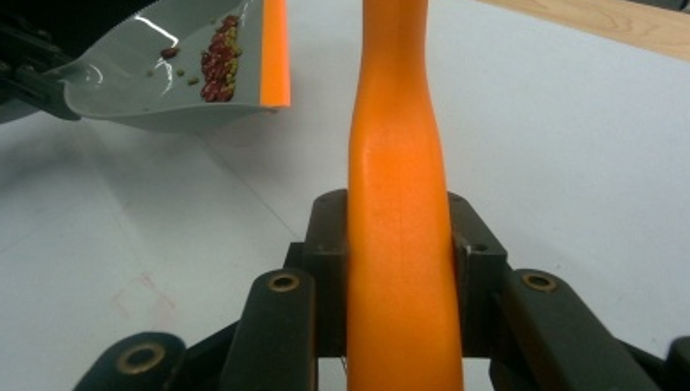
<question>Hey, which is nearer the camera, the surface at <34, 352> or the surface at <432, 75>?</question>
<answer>Pretty sure it's the surface at <34, 352>.</answer>
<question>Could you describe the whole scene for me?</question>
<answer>A black gripper holds a smooth orange handle upright in the middle of the view, above a white surface. At the upper left is a grey dustpan with an orange edge, holding dark red and greenish bean-like pieces. A strip of light wood shows at the upper right.</answer>
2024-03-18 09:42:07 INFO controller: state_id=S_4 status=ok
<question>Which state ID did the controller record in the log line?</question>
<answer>The controller recorded state ID S_4.</answer>
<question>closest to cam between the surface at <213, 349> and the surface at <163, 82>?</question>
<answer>The surface at <213, 349> is nearer the lens.</answer>
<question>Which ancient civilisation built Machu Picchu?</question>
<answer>The Inca</answer>
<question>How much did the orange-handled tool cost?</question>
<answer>I can't tell from the photo what it cost.</answer>
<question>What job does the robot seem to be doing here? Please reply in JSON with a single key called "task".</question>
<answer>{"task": "sweeping up or handling spilled beans with a dustpan and an orange-handled tool"}</answer>
